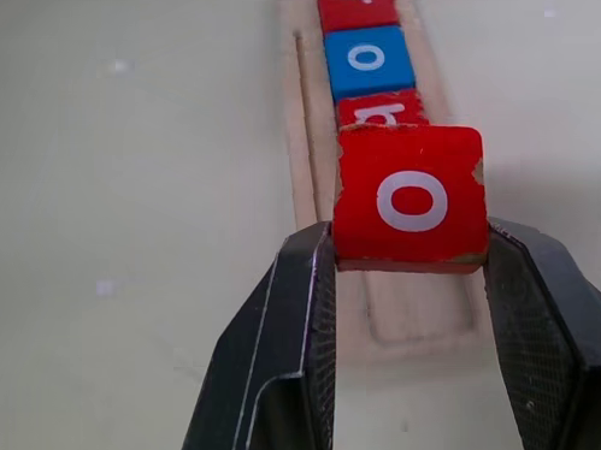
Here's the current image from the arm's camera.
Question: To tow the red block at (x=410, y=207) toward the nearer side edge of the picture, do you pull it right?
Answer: yes

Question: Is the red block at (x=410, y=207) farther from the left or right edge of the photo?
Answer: left

